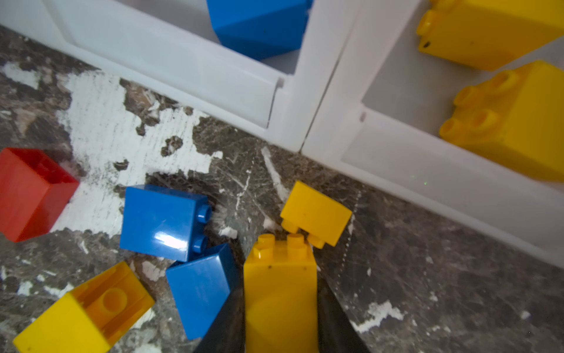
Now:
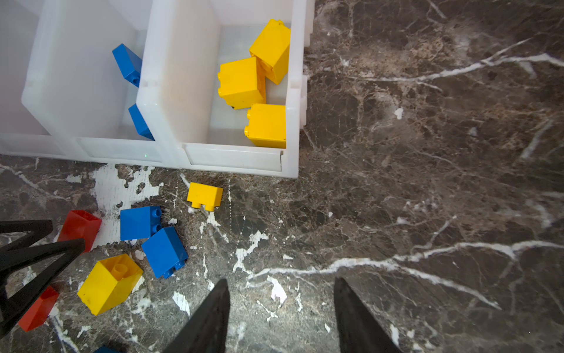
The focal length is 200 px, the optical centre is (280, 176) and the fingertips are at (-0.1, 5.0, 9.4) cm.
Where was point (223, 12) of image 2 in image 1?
out of view
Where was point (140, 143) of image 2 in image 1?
[226, 58]
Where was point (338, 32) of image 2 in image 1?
out of view
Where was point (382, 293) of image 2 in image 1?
out of view
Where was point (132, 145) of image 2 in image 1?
[194, 54]
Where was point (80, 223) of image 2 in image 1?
[34, 179]
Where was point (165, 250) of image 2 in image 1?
[214, 299]
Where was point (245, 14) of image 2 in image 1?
out of view
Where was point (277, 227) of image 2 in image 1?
[424, 305]
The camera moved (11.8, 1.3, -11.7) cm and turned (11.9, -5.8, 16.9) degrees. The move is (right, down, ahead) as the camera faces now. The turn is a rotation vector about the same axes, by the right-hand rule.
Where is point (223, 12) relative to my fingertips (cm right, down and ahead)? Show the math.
Match in image 1: out of view, so can't triangulate
Depth by eye ≈ 22.4 cm
Right of the camera ≈ -6.5 cm
Down from the camera ≈ -17.3 cm
Offset = (right, down, depth) - fingertips = (-6.5, -17.3, 22.4) - (-0.1, 5.0, 9.4) = (-6.4, -22.3, 13.0) cm
Between the fingers? no
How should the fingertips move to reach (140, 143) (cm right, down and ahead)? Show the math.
Match in image 1: (226, 58)
Lens distortion: small
Without the rotation = (226, 58) rotated by (-11.9, 5.8, -16.9) degrees = (228, 125)
Shift in x = 228 - 140 = 88 px
Pixels from centre = 228 - 280 = -52 px
Depth = (focal length · move right - pixels from centre · move ahead) / shift = (200 · 11.8 - (-52) · (-11.7)) / 88 = (2360 - 608.4) / 88 = 1751.6 / 88 = 19.9 cm
Right of the camera ≈ -14.0 cm
Down from the camera ≈ -3.1 cm
Offset = (right, down, depth) - fingertips = (-14.0, -3.1, 19.9) - (-0.1, 5.0, 9.4) = (-13.9, -8.1, 10.5) cm
Between the fingers? no
